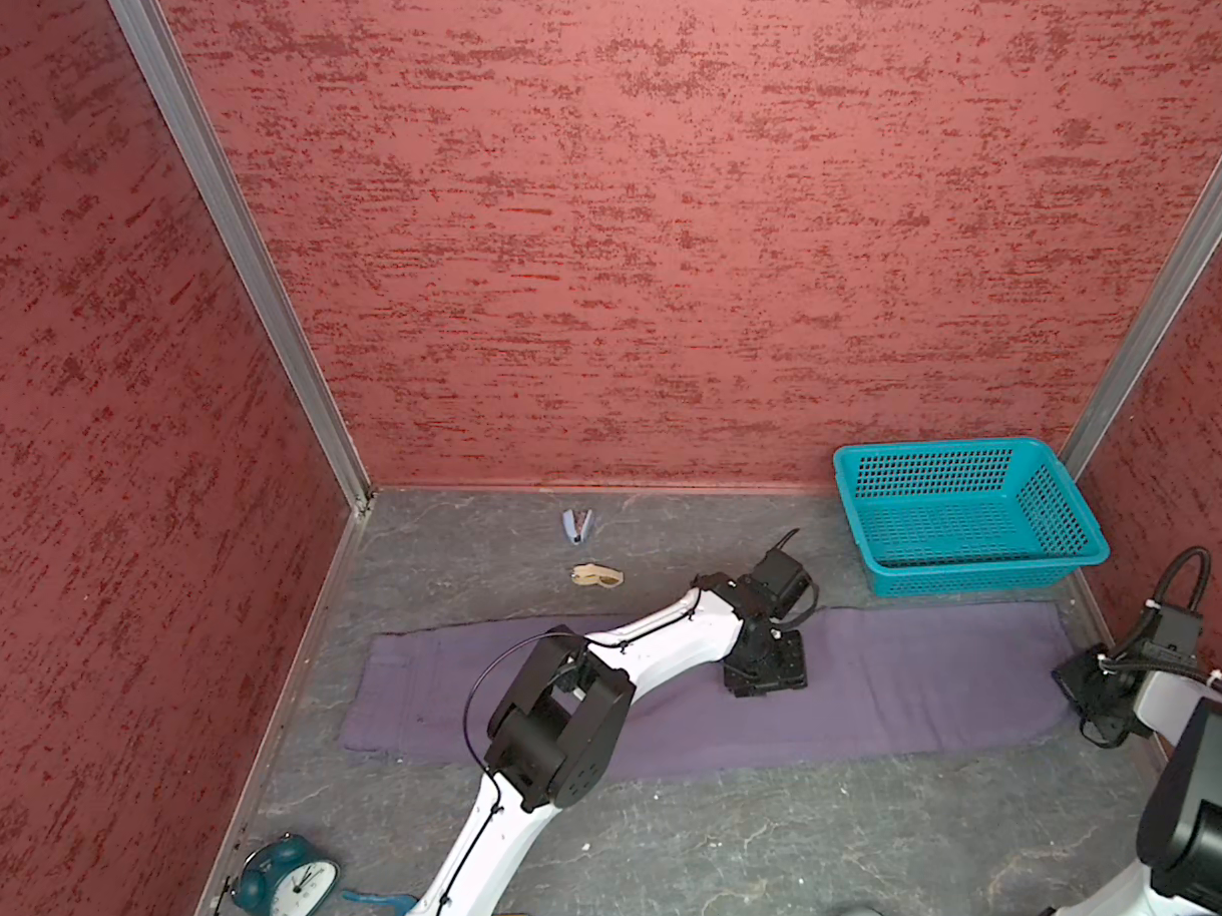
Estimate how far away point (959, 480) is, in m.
1.215
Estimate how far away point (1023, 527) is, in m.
1.185
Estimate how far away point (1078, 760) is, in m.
0.942
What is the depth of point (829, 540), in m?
1.178
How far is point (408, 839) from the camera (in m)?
0.868
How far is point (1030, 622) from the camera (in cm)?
106.7
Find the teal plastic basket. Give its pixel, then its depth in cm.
(966, 512), 121.4 cm
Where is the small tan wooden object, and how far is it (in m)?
(588, 573), 1.104 m
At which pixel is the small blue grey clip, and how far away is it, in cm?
(574, 522), 117.1 cm
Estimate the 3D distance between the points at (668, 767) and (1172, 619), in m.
0.592
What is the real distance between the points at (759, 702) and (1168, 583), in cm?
48.4
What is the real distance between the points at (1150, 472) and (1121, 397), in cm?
13.2
